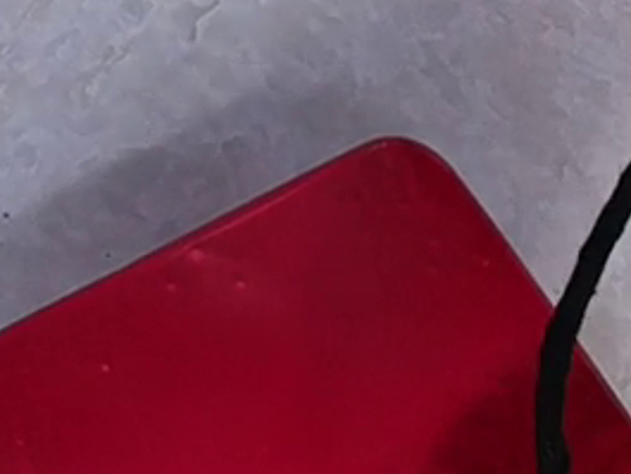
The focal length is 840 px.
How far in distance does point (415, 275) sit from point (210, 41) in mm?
151

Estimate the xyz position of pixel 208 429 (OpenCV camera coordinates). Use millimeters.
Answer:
(-27, 50, 215)

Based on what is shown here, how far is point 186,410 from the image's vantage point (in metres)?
0.215

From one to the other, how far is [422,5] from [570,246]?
0.138 metres

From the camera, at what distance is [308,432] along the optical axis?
0.734 ft

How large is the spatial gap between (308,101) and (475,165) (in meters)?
0.080

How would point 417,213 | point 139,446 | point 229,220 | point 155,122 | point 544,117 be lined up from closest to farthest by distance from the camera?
point 139,446 < point 229,220 < point 417,213 < point 155,122 < point 544,117

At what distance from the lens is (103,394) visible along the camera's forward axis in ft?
0.686

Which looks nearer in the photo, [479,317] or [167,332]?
[167,332]

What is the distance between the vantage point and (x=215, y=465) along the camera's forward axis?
0.212 m

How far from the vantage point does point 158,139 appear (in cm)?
31.9

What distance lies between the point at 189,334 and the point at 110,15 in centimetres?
17.1

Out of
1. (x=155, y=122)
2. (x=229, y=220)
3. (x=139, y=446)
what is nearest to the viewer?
(x=139, y=446)

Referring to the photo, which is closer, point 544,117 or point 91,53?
point 91,53

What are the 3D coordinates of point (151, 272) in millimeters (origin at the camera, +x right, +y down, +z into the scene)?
(-45, 10, 227)

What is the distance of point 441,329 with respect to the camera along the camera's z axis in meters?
0.251

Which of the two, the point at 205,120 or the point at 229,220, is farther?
the point at 205,120

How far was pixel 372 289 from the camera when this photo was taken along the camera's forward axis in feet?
0.816

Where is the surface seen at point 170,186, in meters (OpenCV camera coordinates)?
(-0.054, -0.019, 0.312)

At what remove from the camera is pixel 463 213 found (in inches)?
10.71

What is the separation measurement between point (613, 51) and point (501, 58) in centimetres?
8.3

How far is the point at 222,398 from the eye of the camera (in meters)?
0.219

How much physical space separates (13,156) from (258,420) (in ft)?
0.472
